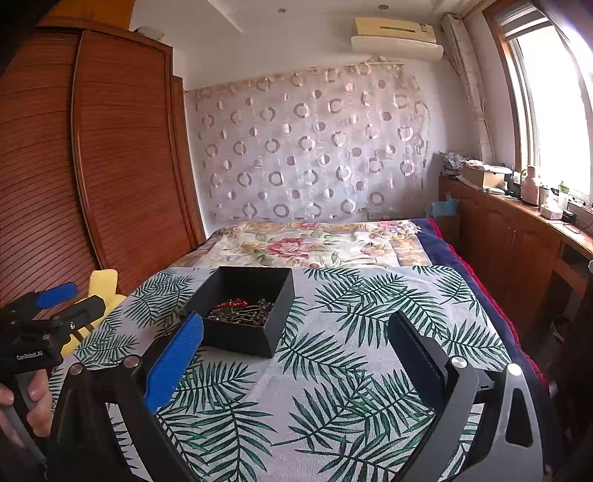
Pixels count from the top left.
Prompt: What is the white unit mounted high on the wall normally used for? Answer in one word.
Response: Cooling

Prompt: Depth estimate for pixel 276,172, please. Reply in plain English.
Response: Close to 6.8 ft.

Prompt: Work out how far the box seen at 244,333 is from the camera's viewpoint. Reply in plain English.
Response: I'd say 0.8 ft.

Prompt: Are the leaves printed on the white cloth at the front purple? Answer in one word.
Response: Green

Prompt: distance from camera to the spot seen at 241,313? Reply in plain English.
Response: 1.0 ft, roughly.

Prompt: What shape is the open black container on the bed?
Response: It is rectangular.

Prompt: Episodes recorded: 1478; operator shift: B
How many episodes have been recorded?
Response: 1478 episodes

